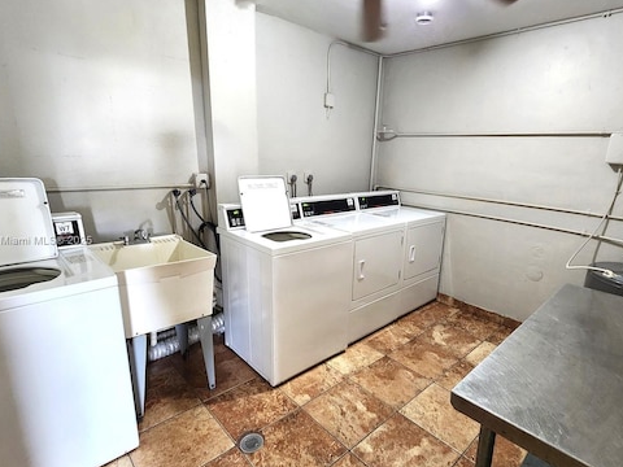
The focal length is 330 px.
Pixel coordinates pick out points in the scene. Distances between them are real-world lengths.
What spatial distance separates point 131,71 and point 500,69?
2534 millimetres

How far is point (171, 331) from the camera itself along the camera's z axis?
7.57 ft

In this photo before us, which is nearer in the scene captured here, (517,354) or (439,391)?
(517,354)

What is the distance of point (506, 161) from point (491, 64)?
2.51 ft

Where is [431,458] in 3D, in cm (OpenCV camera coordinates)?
(57, 105, 146)

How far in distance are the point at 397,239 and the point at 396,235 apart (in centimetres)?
4

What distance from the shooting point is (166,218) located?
89.6 inches

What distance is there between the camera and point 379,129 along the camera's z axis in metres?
3.32

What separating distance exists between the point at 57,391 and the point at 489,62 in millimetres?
3256

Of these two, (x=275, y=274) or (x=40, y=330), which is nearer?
(x=40, y=330)

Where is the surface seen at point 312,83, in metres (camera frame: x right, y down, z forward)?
(0.03, -1.24, 2.78)

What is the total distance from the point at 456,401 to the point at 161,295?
1405 millimetres

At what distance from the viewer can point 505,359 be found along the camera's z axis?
33.4 inches

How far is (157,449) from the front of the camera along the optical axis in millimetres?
1572

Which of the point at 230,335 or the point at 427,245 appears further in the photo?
the point at 427,245

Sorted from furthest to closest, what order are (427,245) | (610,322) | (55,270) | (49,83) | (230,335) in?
1. (427,245)
2. (230,335)
3. (49,83)
4. (55,270)
5. (610,322)

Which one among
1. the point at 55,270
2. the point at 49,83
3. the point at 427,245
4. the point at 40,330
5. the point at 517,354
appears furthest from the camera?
the point at 427,245

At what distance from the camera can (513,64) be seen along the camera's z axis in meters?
2.36

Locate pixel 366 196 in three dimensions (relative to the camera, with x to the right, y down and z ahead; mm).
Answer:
(516, -328, 2930)

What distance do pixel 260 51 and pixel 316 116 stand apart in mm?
658

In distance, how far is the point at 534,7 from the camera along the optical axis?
195 centimetres

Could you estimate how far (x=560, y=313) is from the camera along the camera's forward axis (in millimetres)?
1091

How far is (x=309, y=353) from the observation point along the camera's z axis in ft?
6.71
